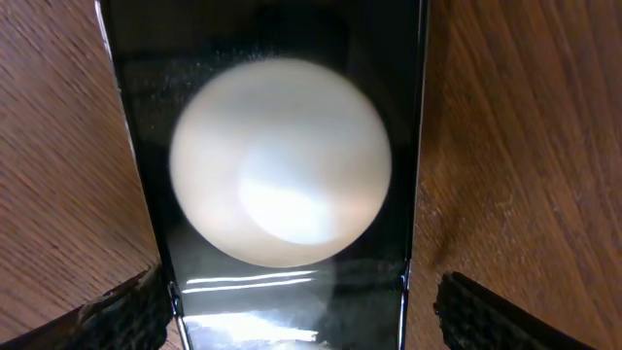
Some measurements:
For the fingers to point straight at the phone at <301, 316>, how much horizontal and vertical travel is needed in centimetres? No need to be exact. Return JSON. Positive means left and up. -> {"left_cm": 0, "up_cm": -1}
